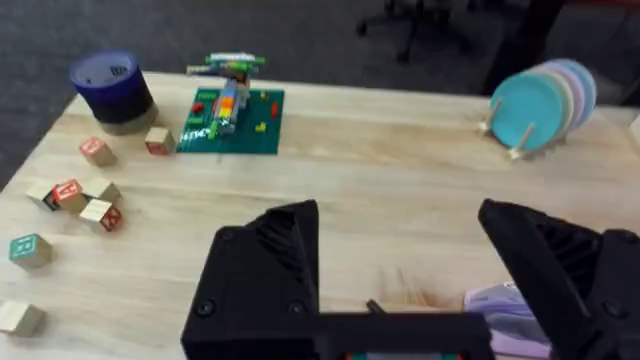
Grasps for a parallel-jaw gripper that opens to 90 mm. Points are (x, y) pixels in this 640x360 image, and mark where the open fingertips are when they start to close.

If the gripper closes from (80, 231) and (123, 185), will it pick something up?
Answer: Yes

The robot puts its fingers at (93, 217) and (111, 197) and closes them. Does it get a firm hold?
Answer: No

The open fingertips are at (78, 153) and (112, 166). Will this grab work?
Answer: Yes

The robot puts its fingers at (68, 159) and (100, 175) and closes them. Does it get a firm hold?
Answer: No

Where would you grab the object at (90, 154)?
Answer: [[82, 161], [116, 153]]

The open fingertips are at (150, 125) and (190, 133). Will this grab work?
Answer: No

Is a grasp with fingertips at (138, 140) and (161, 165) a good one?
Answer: No

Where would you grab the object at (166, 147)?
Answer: [[141, 144], [182, 147]]

